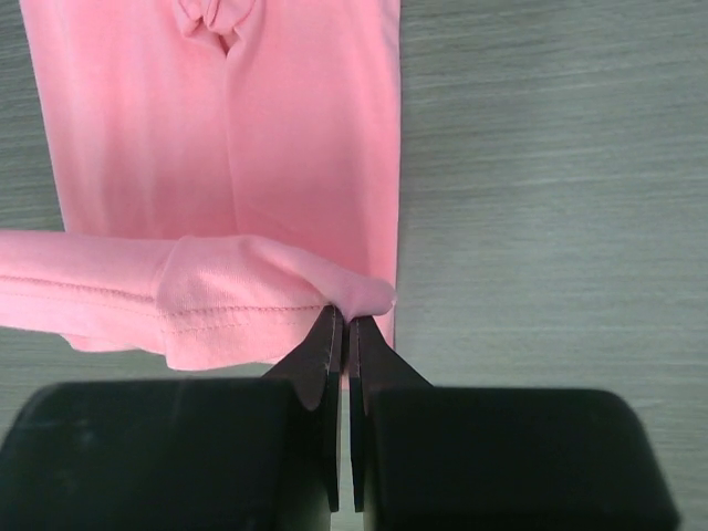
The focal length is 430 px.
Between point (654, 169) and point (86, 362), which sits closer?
point (654, 169)

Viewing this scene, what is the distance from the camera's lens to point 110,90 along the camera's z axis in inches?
9.79

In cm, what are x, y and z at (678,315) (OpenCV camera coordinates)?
(17.6, 2.8, 23.3)

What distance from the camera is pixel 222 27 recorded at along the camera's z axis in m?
0.215

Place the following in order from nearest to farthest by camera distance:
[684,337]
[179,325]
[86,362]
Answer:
[179,325]
[684,337]
[86,362]

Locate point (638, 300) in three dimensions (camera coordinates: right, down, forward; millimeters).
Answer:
(154, 19, 234)

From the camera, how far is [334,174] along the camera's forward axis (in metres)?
0.240

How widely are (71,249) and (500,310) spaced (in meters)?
0.213

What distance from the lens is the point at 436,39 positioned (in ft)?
0.697

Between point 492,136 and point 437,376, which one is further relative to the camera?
point 437,376

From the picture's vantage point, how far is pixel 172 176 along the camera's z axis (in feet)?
0.840

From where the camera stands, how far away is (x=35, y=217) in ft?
0.935

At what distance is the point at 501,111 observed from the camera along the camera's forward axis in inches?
8.55

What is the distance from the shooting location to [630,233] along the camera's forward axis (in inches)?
8.84

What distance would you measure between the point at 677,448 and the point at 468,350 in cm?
13.8

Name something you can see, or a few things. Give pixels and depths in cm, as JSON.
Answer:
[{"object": "flat pink t-shirt", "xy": [222, 145], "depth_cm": 24.4}]

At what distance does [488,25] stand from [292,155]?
118mm

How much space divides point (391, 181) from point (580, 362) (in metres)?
0.152
